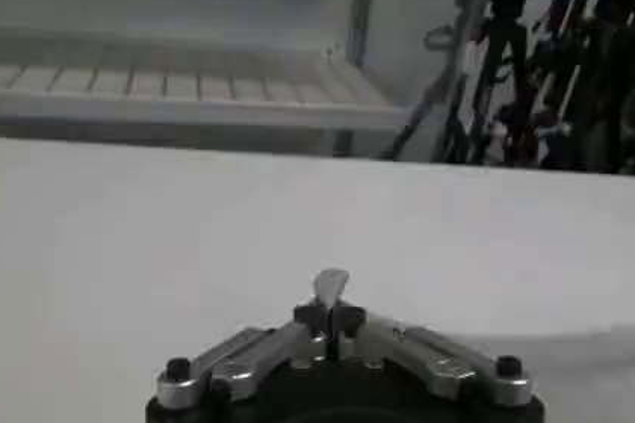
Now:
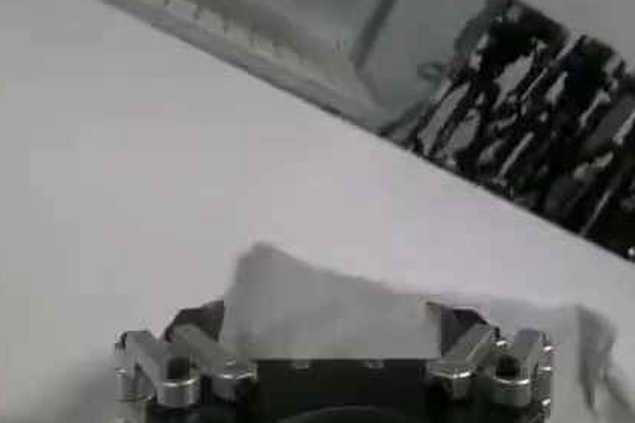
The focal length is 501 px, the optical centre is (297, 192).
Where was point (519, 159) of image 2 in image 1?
[572, 97]
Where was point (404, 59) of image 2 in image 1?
[407, 42]
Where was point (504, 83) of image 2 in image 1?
[528, 22]
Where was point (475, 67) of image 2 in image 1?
[490, 15]
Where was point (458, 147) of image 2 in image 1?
[501, 107]
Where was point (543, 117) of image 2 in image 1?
[586, 41]
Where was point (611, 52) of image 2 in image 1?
out of view
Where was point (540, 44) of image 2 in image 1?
out of view
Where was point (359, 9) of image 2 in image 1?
[337, 6]
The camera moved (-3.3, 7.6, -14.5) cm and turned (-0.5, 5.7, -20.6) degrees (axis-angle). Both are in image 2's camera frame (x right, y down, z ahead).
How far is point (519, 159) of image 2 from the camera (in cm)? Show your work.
Same point in image 1: (572, 97)
Lens distortion: small
Corrected for the turn = (572, 97) rotated by (0.5, -5.7, 20.6) degrees = (527, 187)
Shift in y = 187 - 159 = 28 px
Pixels from centre = 187 - 192 = -5 px
Depth = (focal length * move down - pixels from centre * move ahead) / shift = (501 * 7.6 - (-5) * (-14.5)) / 28 = (3807.6 - 72.5) / 28 = 3735.1 / 28 = 133.4 cm
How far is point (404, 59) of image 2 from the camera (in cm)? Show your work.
Same point in image 1: (407, 42)
Lens distortion: small
Corrected for the turn = (407, 42) rotated by (0.5, -5.7, 20.6) degrees = (402, 79)
Shift in y = 79 - 59 = 20 px
Pixels from centre = 79 - 192 = -113 px
Depth = (focal length * move down - pixels from centre * move ahead) / shift = (501 * 7.6 - (-113) * (-14.5)) / 20 = (3807.6 - 1638.5) / 20 = 2169.1 / 20 = 108.5 cm
